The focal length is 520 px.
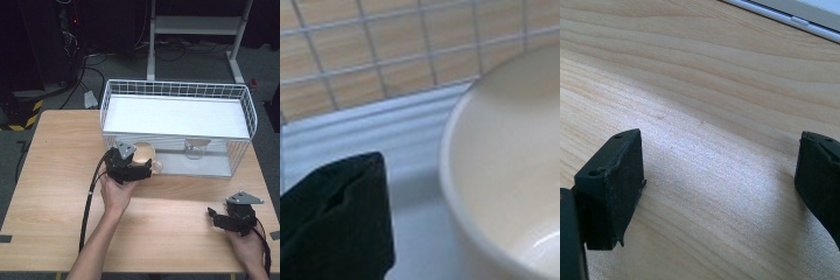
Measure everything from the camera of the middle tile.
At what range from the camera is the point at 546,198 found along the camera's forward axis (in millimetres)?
181

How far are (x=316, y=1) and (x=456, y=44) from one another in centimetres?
11.1

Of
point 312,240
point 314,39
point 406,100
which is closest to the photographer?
point 312,240

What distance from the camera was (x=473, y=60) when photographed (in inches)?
11.95

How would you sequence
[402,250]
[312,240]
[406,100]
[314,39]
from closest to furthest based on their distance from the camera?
[312,240] < [402,250] < [406,100] < [314,39]

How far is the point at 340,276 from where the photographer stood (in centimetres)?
8.4

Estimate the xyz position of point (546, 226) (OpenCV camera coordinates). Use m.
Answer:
(0.047, 0.032, 0.188)

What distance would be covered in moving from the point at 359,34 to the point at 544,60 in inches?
8.13

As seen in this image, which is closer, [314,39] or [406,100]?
[406,100]

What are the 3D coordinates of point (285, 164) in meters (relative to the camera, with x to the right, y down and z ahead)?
(-0.059, 0.012, 0.260)

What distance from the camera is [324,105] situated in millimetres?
305

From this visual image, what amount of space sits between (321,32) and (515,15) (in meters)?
0.123

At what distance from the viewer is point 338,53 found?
334mm

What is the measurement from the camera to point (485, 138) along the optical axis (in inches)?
6.11

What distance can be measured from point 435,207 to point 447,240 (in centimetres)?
1.8

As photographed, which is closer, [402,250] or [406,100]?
[402,250]

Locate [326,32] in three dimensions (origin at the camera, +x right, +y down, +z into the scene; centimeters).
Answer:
(-5.6, -6.8, 35.1)

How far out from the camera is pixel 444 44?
0.320m

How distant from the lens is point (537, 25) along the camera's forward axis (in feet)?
1.046

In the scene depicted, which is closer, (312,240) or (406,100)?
(312,240)

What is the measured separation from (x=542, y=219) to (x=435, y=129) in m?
0.087

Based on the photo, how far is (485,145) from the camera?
0.156m
